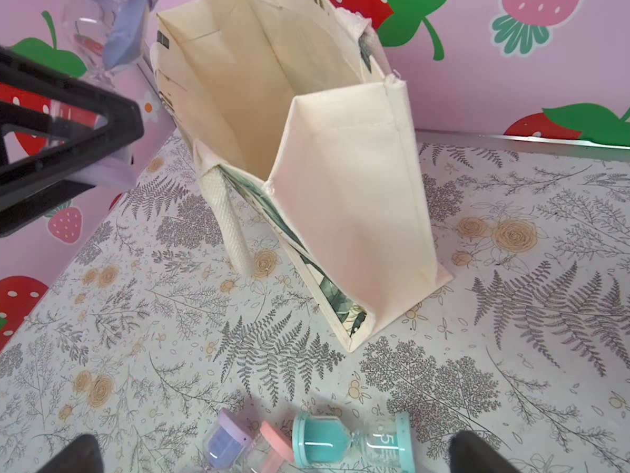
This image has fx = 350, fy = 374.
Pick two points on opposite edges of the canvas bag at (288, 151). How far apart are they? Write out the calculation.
Actual span ~ 13.3 cm
Edge pixels: (201, 189), (408, 101)
Apparent span = sqrt((408 - 201)**2 + (189 - 101)**2) = 225 px
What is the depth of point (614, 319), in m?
0.308
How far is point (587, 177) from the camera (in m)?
0.380
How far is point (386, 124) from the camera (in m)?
0.211
